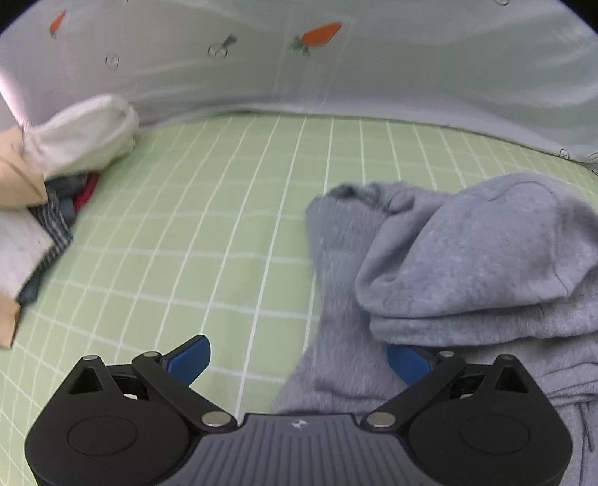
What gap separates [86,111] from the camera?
0.22 meters

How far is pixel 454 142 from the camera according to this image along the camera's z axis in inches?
11.70

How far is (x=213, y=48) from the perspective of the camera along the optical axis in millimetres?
276

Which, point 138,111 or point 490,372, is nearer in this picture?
point 490,372

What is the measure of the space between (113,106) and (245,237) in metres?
0.26

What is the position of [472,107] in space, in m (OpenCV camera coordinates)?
(0.261, -0.243, 0.301)

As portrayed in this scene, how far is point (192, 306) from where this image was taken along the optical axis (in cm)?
20.2

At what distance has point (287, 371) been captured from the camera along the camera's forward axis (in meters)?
0.17

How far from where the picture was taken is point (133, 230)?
0.838ft

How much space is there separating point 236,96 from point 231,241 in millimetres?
265

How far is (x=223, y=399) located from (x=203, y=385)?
0.68 inches

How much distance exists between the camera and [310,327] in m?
0.19

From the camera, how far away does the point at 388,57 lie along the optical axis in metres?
0.27

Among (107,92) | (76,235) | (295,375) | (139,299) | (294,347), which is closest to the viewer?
(295,375)

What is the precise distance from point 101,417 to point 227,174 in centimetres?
27.6

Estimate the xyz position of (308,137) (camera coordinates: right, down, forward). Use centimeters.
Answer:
(1.4, -16.2, 31.1)

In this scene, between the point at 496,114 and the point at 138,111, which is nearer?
the point at 496,114

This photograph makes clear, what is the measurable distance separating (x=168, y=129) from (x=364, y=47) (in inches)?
12.51

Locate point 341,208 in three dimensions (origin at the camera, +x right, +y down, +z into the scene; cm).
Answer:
(3.4, -4.7, 20.7)

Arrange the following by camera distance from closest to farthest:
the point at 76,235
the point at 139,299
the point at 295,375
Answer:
the point at 295,375
the point at 139,299
the point at 76,235

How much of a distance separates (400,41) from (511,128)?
0.723ft

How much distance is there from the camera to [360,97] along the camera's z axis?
13.03 inches
